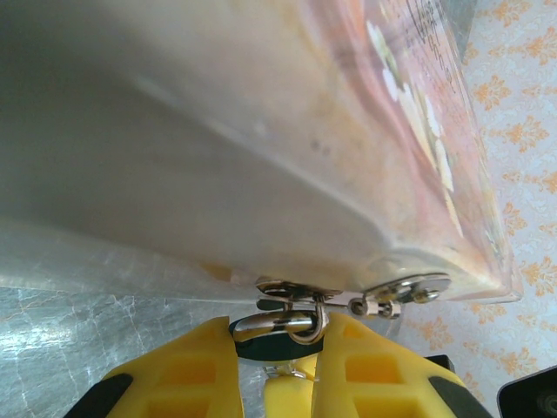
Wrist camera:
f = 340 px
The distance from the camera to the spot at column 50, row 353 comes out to 15.7 centimeters.
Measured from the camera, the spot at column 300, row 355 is 8.9 centimeters away.
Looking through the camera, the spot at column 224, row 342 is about 7.7 centimeters away.
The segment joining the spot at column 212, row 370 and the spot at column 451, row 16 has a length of 53.9 centimeters.
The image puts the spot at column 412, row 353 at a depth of 7.1 centimeters.
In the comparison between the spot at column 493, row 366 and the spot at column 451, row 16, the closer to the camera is the spot at column 451, row 16.
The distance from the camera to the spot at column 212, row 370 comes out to 6.9 centimeters.
